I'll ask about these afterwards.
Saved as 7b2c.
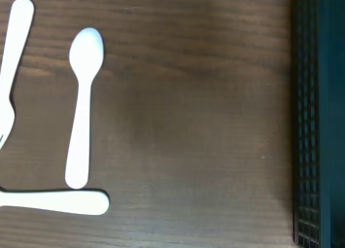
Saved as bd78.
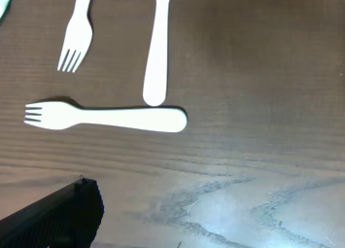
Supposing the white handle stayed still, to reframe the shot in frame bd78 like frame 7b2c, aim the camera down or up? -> up
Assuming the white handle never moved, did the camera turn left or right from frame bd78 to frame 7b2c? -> right
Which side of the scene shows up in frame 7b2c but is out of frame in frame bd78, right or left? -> right
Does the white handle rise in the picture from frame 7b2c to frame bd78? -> yes
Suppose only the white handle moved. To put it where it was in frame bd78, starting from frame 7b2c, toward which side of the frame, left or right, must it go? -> right
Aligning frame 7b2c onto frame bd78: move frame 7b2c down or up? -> up
